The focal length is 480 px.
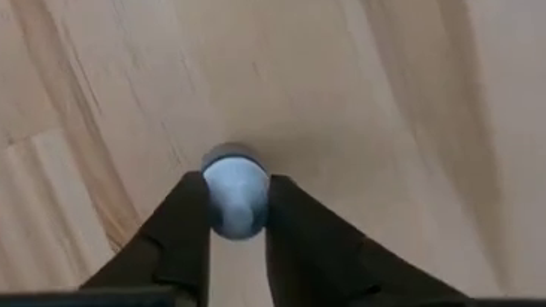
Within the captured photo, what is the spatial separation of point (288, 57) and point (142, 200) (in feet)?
0.201

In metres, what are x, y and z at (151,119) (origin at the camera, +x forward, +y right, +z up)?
(0.141, -0.036, 0.010)

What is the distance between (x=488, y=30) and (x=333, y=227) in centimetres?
9.9

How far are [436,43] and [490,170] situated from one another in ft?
0.137

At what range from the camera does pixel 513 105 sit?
154 mm

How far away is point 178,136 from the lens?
0.142 meters

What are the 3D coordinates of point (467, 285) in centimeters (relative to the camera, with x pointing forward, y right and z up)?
(16.0, 5.8, -4.0)

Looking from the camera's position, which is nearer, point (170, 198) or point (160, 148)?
point (170, 198)

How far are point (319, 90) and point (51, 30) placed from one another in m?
0.082

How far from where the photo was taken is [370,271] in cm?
6.9

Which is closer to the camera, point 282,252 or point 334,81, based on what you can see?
point 282,252

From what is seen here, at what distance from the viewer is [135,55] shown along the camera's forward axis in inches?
5.41

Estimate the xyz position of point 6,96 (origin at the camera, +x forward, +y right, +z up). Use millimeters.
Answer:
(134, -79, 17)

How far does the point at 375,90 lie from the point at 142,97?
0.069m

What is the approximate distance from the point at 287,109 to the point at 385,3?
43mm

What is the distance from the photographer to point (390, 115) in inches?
5.90

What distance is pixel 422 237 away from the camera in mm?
156

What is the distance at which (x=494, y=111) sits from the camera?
15.4cm

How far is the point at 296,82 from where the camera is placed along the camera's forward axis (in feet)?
0.476

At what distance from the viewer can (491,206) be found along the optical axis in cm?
15.7

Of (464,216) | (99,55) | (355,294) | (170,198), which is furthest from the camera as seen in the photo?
(464,216)

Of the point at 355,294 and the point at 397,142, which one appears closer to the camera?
the point at 355,294

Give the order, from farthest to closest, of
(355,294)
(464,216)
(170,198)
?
(464,216)
(170,198)
(355,294)
